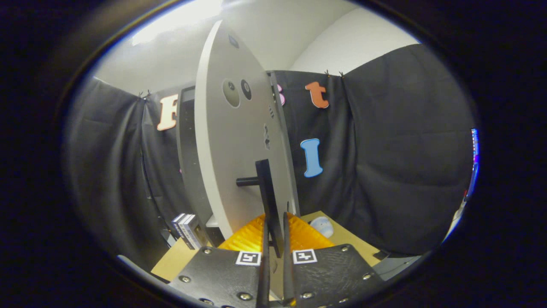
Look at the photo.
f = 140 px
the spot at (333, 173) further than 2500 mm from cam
no
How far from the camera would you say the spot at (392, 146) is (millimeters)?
742 mm
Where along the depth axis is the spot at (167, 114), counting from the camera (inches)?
30.4 in
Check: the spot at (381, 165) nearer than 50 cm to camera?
no
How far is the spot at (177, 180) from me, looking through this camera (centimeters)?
83.2 cm
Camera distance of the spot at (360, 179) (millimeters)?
1017 mm
